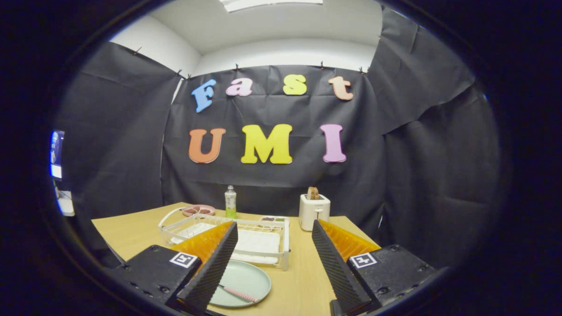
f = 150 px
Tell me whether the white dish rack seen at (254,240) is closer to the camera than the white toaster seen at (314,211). yes
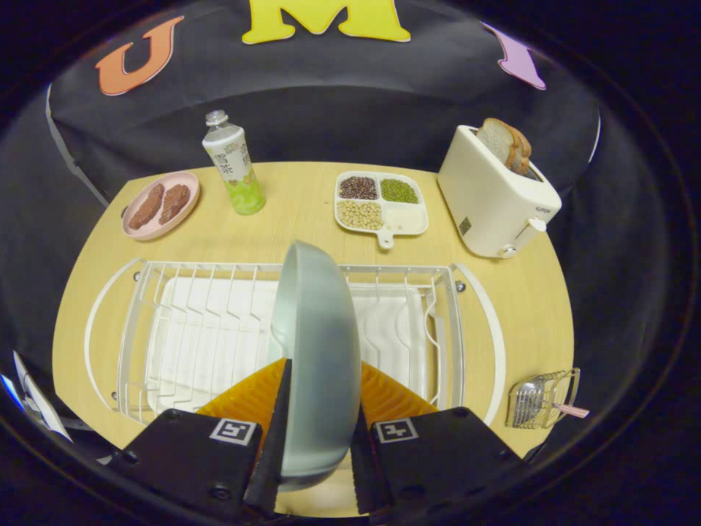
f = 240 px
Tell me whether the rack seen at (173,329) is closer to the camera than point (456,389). no
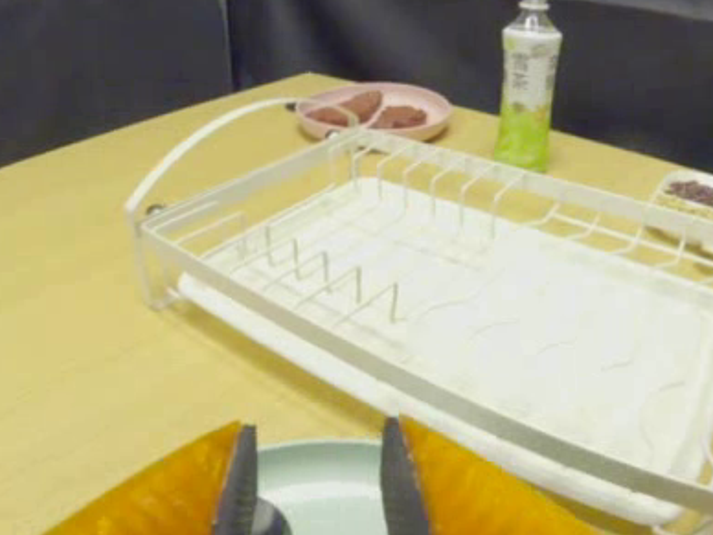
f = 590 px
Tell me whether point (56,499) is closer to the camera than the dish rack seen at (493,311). yes
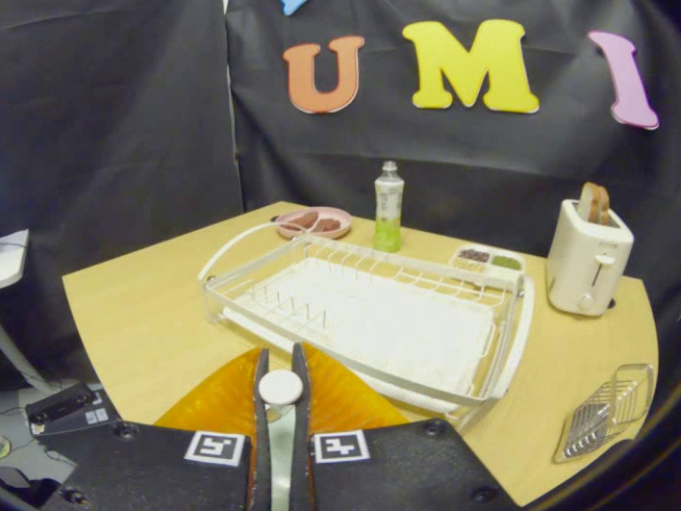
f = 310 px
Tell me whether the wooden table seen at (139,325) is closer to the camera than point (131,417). no
